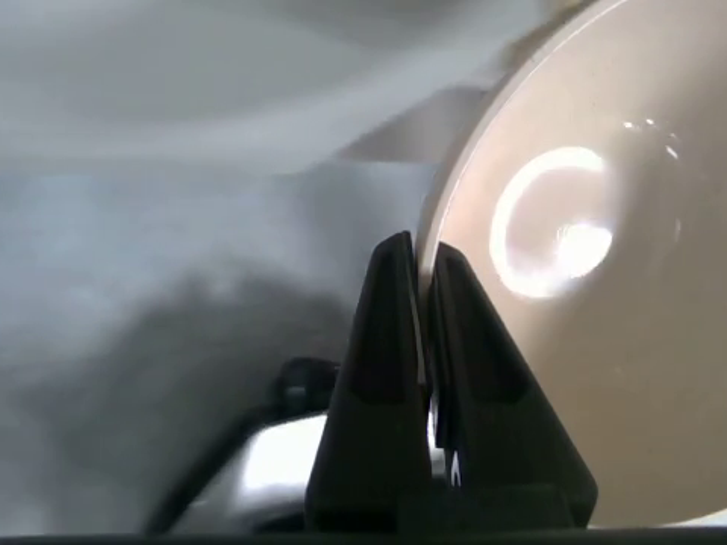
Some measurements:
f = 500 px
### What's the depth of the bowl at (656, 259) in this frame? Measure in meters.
0.158

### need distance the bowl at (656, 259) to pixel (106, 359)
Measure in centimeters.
62.1

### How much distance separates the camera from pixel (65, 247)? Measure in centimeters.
57.8

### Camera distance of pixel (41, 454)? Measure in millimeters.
594

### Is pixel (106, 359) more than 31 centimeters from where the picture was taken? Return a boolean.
true

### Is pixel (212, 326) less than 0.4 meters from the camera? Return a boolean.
false

